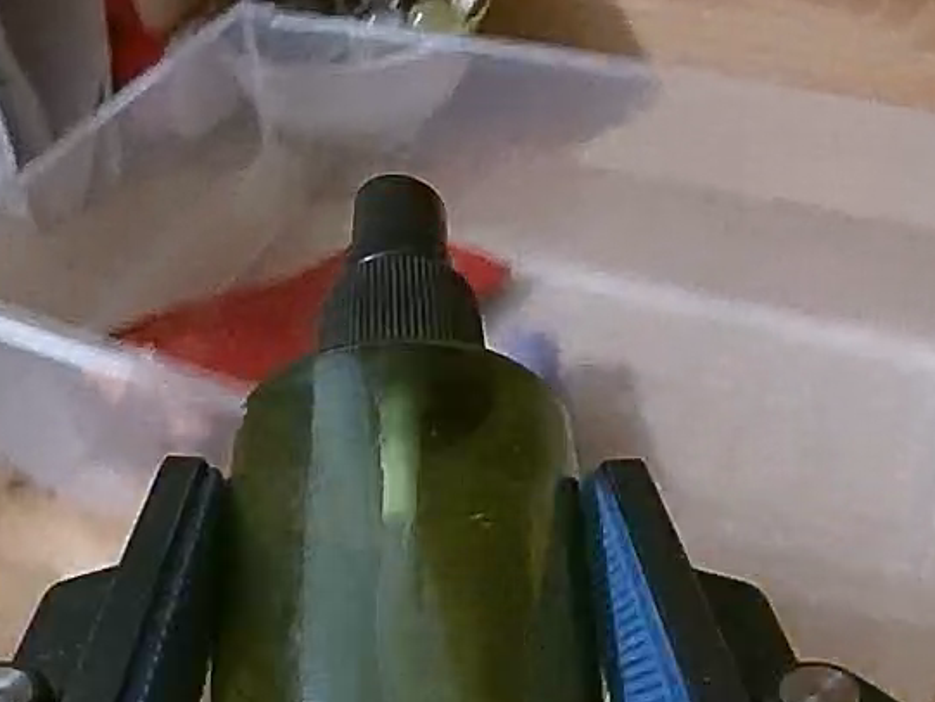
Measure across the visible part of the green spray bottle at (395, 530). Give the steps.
Actual size ~ 3.7 cm
Endpoints: (232, 530), (586, 530)
Apparent size = 586 - 232 = 354 px
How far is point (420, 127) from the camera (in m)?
0.351
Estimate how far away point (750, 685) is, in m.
0.078
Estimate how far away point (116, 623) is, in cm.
8.4
